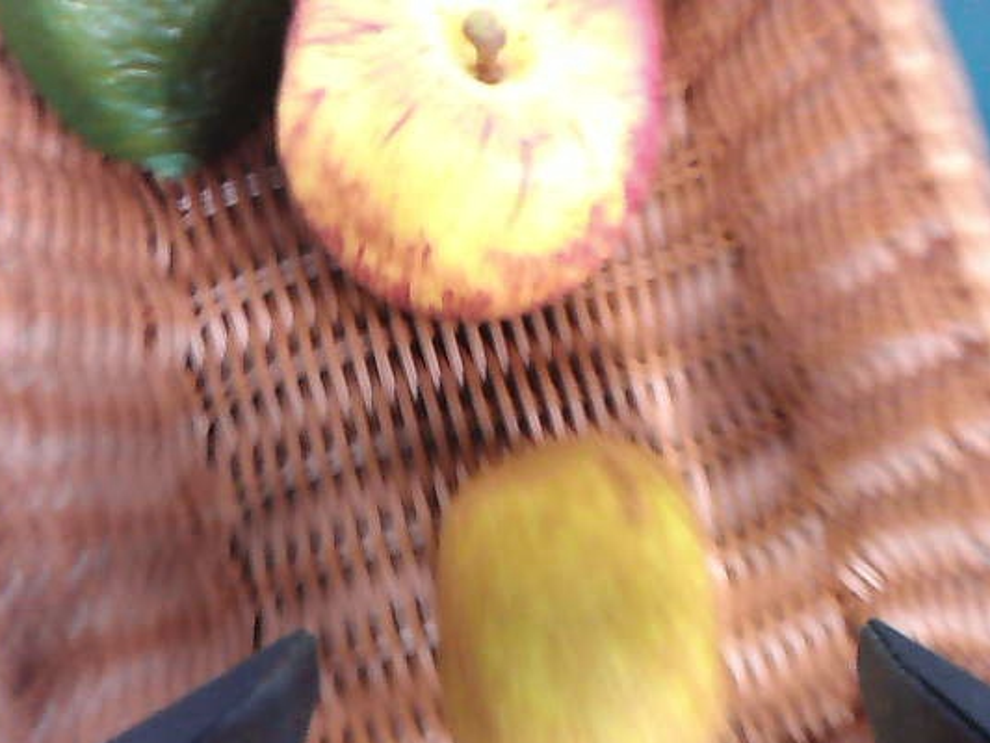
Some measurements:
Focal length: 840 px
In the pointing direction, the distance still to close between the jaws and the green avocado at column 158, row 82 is 6.7 centimetres.
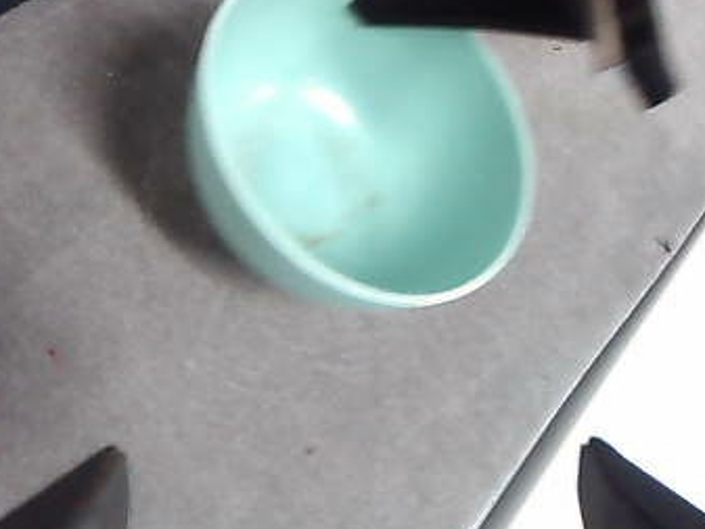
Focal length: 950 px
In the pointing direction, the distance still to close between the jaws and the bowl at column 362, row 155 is 25.0 centimetres.
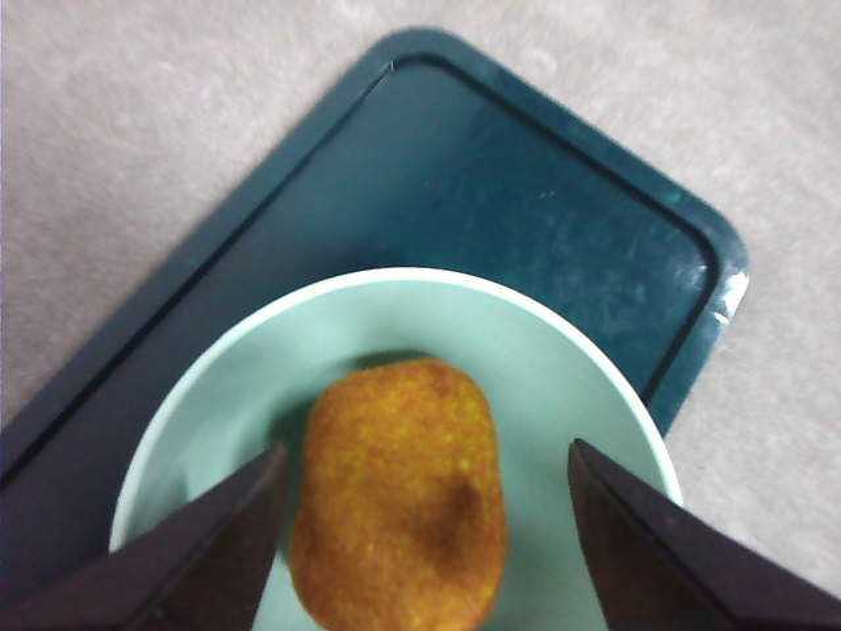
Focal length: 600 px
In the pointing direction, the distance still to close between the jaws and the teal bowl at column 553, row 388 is 3.8 centimetres.
